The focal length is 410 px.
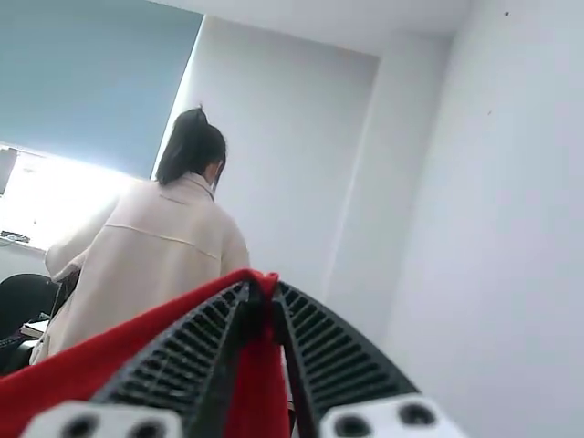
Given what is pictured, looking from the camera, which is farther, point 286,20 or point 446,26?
point 286,20

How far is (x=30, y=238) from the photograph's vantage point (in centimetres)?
202.6

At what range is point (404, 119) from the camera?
1451mm

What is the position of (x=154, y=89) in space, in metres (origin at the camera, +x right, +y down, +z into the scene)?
(-0.591, -0.555, 1.856)

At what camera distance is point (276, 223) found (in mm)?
1631

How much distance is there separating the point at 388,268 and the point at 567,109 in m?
0.823

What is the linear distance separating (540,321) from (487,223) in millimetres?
273

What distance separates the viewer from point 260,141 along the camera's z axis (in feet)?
5.508

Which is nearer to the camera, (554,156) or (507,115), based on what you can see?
(554,156)

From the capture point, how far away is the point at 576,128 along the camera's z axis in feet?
2.021

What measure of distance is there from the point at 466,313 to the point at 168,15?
69.37 inches

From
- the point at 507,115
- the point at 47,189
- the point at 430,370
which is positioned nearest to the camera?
the point at 507,115

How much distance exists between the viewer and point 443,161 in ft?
3.890

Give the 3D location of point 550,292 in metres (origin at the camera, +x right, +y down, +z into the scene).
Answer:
(0.372, 0.110, 0.587)

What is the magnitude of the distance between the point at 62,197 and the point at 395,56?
5.414ft

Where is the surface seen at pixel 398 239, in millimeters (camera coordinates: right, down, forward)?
(374, 85, 1394)

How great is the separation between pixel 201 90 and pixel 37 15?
96.6 cm

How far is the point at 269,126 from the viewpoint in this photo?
168.2 centimetres

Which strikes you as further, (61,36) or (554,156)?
(61,36)

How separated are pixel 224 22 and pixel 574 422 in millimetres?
1766

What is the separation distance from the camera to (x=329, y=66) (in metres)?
1.675

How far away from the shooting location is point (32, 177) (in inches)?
81.05

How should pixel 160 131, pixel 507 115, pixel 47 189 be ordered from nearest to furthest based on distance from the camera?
pixel 507 115, pixel 160 131, pixel 47 189
